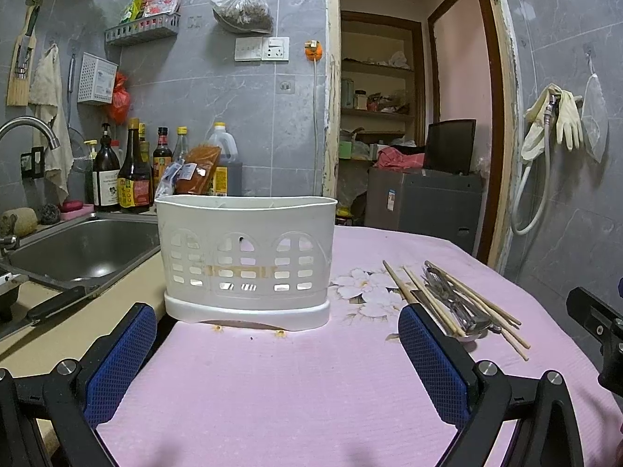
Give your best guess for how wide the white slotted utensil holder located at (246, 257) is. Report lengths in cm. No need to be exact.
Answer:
Measured across, the white slotted utensil holder located at (246, 257) comes to 18 cm.
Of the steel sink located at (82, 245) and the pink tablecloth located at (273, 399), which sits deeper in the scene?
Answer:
Checking the steel sink located at (82, 245) against the pink tablecloth located at (273, 399), the farther from the camera turns out to be the steel sink.
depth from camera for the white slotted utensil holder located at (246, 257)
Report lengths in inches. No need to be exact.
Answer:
The distance from the camera to the white slotted utensil holder located at (246, 257) is 10 in.
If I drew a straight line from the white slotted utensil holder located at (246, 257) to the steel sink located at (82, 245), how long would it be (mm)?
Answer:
From the white slotted utensil holder located at (246, 257) to the steel sink located at (82, 245) it is 602 mm.
